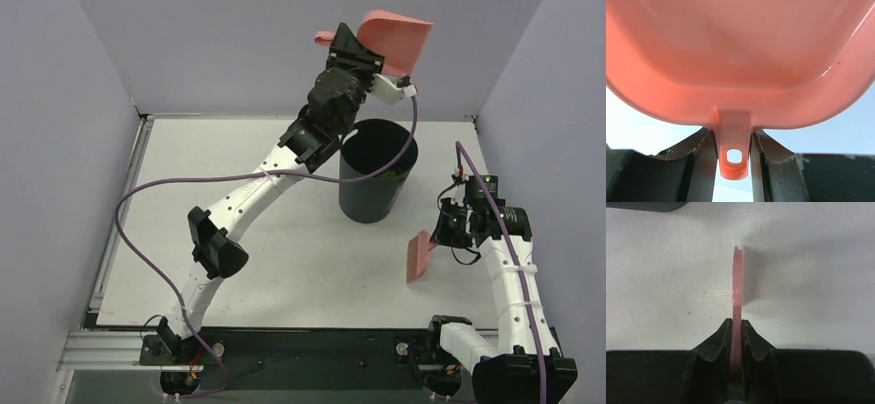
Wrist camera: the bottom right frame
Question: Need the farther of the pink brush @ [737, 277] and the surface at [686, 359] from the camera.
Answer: pink brush @ [737, 277]

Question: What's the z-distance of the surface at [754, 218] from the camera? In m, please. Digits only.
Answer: 0.255

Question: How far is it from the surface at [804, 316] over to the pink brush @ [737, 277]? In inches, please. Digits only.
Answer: 7.4

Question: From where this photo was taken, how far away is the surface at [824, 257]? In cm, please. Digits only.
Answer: 25.6

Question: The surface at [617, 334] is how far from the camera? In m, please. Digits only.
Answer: 0.407

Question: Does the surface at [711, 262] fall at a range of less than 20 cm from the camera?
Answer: No

